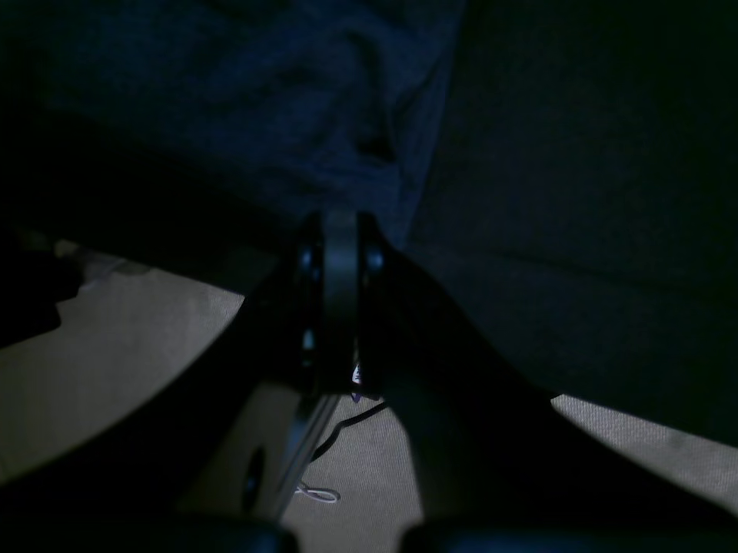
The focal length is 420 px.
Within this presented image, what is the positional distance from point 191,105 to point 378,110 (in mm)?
73

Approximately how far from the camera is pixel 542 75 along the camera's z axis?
0.485 ft

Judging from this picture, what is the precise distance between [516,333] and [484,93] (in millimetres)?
92

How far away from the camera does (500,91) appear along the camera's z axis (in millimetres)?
151

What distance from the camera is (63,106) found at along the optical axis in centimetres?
17.3

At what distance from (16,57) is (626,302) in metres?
0.27

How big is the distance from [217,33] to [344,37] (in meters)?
0.05

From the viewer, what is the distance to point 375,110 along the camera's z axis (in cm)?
15.2

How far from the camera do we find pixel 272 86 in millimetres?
155

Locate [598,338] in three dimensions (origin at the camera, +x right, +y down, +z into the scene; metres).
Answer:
(0.089, 0.024, 0.168)

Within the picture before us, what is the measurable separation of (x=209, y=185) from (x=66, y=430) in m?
1.53

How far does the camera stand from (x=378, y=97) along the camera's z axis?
0.15 meters

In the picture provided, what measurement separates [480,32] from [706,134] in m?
0.08

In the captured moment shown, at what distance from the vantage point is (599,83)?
0.15 m

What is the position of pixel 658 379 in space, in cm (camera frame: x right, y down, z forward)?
(11.2, 4.0, 16.9)

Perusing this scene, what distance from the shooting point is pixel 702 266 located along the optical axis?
0.511 feet

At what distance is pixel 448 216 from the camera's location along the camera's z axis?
16.5cm

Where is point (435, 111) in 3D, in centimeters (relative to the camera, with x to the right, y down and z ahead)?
(2.4, -6.0, 15.5)
